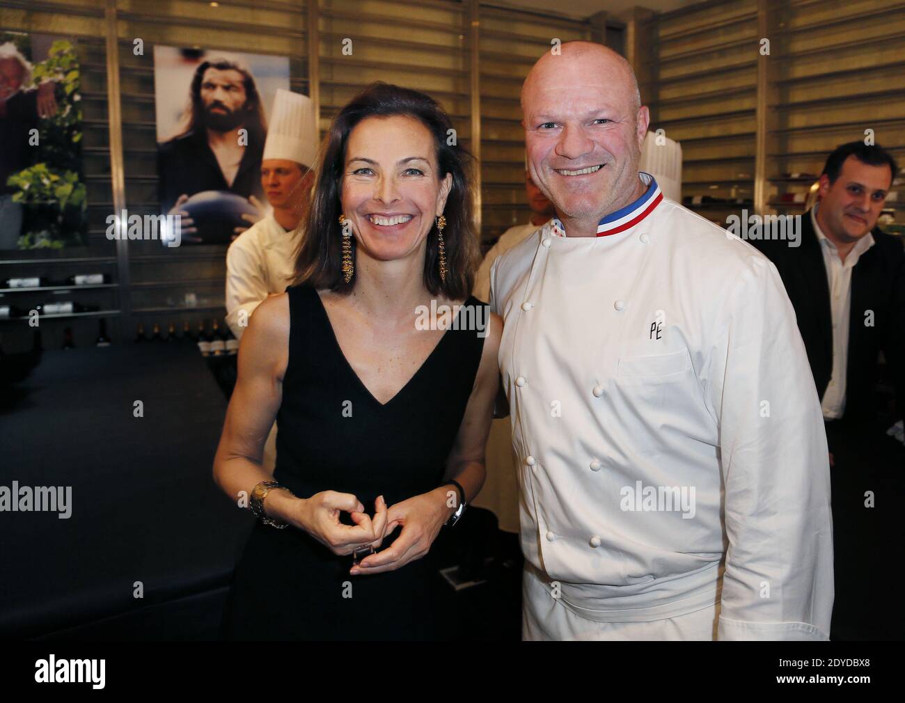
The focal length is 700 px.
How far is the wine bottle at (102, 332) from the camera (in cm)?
514.5
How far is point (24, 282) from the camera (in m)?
4.711
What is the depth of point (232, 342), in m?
5.084
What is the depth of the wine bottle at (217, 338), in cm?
495.3
